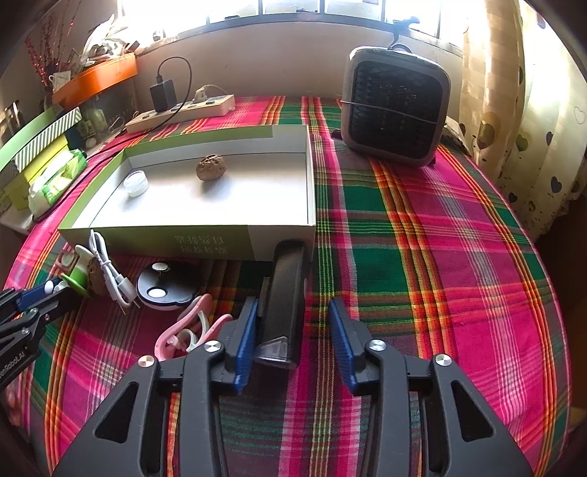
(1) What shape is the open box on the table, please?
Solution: Rectangular
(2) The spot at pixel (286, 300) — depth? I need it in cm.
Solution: 10.2 cm
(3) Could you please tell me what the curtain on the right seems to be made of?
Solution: Patterned fabric
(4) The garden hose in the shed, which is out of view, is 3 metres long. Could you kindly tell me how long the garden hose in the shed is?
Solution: 3 metres
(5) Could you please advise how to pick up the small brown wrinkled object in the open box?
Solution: Grip it gently around its sides so that it doesn't roll away.
